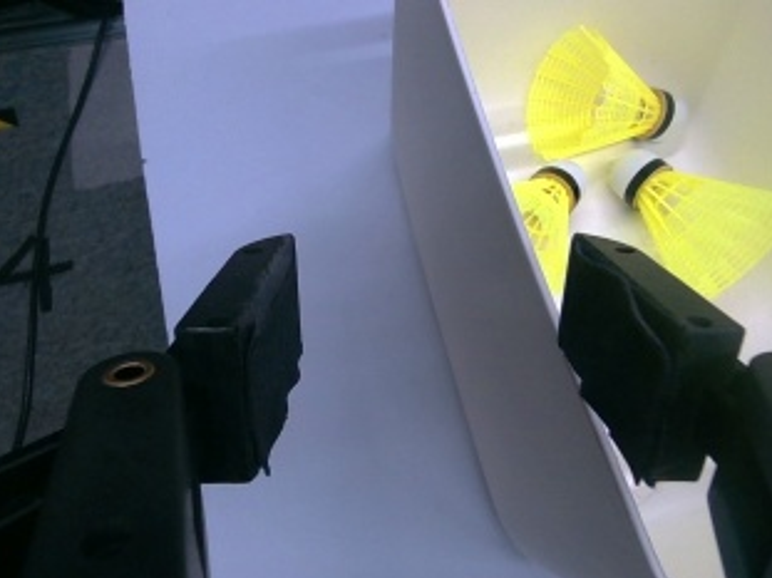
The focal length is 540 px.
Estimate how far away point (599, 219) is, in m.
0.289
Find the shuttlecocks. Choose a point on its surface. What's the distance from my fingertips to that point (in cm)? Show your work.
Where the fingertips would meet: at (418, 274), depth ≈ 10.8 cm
Shuttlecocks: at (594, 95), depth ≈ 25.5 cm
Ahead = object depth − fingertip depth = 25.5 − 10.8 = 14.7 cm
Right of the fingertips ≈ 9.0 cm
Down from the fingertips ≈ -9.2 cm
Straight-line distance = √(ahead² + right² + down²) = √(14.7² + 9.0² + (-9.2)²) = 19.5 cm
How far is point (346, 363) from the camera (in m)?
0.259
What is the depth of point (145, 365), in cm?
7.5
